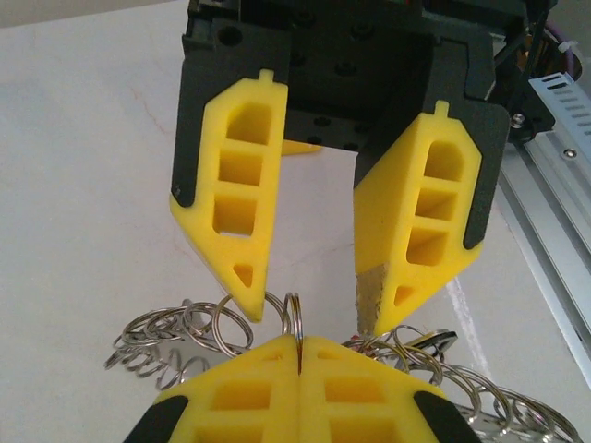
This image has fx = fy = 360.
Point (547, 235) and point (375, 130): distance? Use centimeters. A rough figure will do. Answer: 22
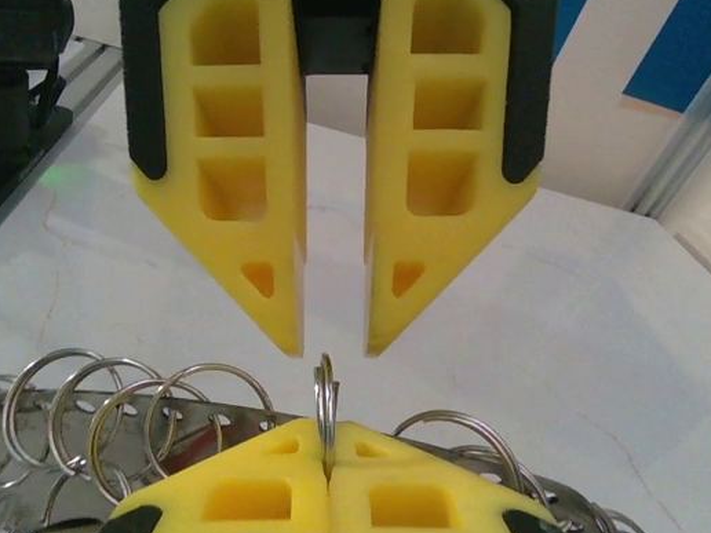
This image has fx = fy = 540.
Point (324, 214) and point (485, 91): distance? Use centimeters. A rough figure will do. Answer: 39
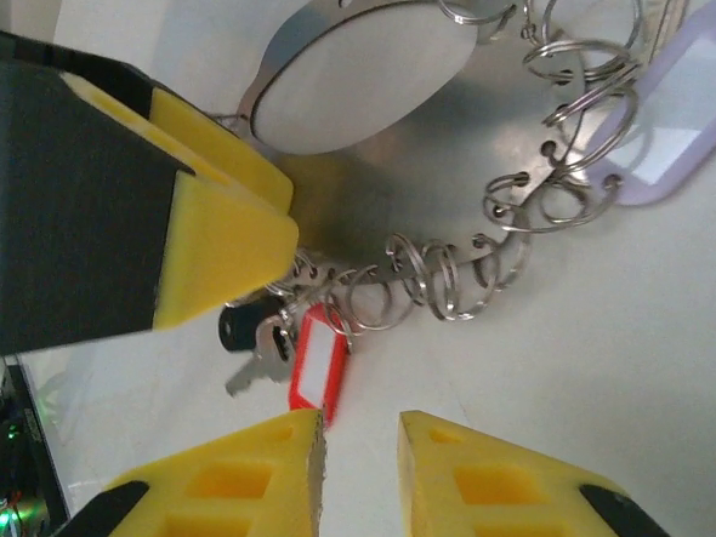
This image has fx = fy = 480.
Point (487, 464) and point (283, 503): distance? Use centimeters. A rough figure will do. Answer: 3
